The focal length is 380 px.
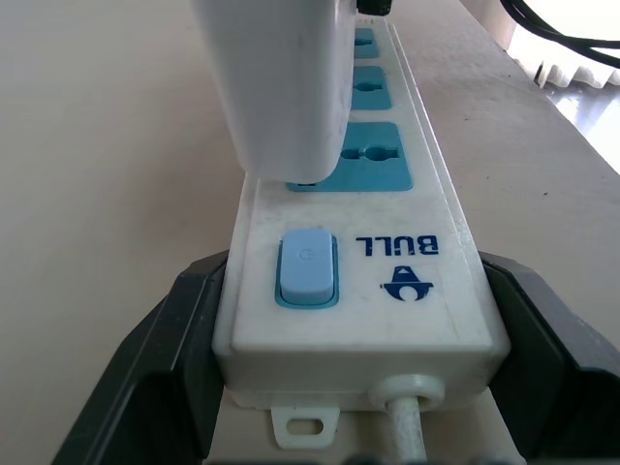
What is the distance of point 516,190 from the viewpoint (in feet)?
0.496

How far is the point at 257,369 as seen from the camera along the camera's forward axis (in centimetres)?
7.7

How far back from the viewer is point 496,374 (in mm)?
77

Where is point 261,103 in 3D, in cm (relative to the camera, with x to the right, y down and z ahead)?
(-0.9, -2.4, 7.1)

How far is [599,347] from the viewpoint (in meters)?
0.061

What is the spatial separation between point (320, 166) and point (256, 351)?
4.2 centimetres

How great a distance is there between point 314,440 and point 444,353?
4.1 centimetres

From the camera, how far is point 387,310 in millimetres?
77

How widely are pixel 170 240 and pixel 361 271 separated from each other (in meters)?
0.074

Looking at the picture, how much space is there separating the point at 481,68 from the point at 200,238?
198 mm

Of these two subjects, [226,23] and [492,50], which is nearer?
[226,23]

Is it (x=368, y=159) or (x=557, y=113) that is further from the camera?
(x=557, y=113)

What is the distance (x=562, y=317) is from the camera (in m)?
0.067

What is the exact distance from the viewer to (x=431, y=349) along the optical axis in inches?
2.81

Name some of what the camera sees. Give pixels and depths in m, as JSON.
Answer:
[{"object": "white charger", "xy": [286, 87], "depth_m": 0.068}, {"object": "strip", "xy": [387, 292], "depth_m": 0.080}]

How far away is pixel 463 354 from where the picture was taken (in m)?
0.071

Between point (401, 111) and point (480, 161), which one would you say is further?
point (480, 161)

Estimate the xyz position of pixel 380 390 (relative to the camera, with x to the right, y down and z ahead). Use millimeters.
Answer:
(14, 33, 79)
